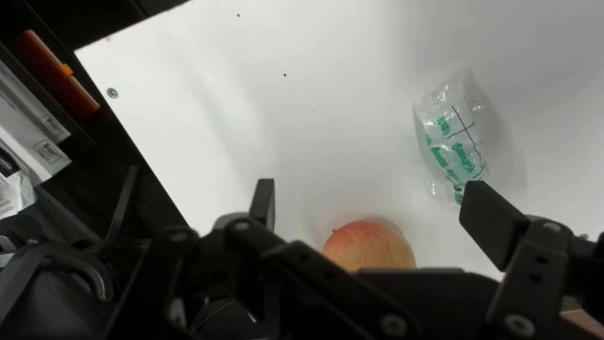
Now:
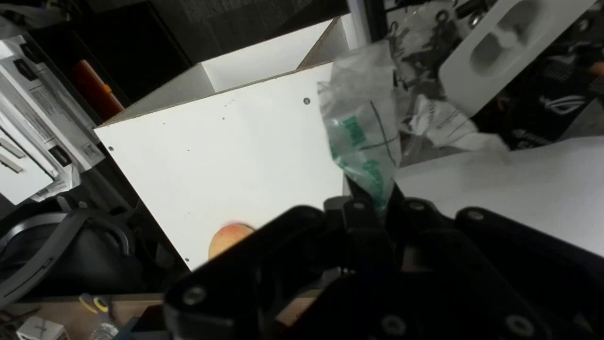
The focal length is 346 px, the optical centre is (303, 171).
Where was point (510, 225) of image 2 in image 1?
on the gripper
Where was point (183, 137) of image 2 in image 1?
[276, 46]
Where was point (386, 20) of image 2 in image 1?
out of view
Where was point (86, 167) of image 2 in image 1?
[42, 176]
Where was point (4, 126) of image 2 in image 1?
out of view
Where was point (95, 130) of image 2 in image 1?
[78, 55]
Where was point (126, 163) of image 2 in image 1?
[143, 123]
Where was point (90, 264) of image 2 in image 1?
[53, 320]
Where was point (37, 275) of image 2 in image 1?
out of view
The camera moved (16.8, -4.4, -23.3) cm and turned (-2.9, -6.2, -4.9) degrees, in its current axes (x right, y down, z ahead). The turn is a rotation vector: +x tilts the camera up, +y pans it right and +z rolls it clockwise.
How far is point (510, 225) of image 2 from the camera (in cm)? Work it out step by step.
In image 1: it moves with the camera, so can't triangulate
Depth by eye ≈ 11.5 cm
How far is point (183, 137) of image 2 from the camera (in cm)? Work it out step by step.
In image 1: (276, 46)
Lens distortion: small
Corrected for the turn = (276, 46) rotated by (2.9, 6.2, 4.9) degrees = (325, 26)
Shift in x = 325 - 183 = 142 px
Pixels from centre = 325 - 303 = 22 px
Depth = (focal length × move right - pixels from centre × move ahead) / shift = (346 × 16.8 - 22 × (-23.3)) / 142 = (5812.8 - (-512.6)) / 142 = 6325.4 / 142 = 44.5 cm
